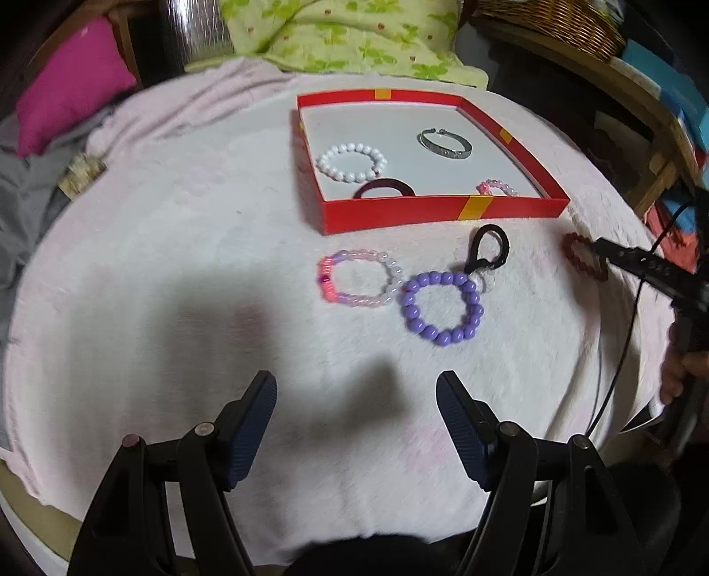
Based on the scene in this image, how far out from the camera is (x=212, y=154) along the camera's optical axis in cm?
27.0

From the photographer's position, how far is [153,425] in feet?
0.44

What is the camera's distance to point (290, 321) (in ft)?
0.56

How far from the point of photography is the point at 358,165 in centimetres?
24.3

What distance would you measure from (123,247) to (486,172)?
40.0 cm

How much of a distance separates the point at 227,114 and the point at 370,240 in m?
0.43

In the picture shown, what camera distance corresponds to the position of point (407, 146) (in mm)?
266

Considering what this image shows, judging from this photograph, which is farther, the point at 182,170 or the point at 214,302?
the point at 182,170

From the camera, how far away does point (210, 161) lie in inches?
10.26

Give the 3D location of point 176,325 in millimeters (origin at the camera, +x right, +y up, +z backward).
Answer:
(-128, -16, -166)

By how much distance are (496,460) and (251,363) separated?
143 millimetres

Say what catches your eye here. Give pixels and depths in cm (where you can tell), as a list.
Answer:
- dark band (384, 188)
- red tray (442, 208): 19.7 cm
- white bead bracelet (351, 161)
- wicker basket (559, 22)
- red bead bracelet (580, 256)
- purple bead bracelet (442, 307)

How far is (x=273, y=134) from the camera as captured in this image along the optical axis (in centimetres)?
28.8

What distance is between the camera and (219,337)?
16.4cm

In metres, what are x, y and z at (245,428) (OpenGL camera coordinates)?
(-0.036, -0.041, -0.079)

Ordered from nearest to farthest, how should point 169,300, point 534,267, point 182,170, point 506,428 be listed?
1. point 506,428
2. point 169,300
3. point 534,267
4. point 182,170

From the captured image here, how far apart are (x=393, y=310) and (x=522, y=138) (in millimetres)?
430

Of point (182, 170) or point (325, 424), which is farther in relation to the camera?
point (182, 170)
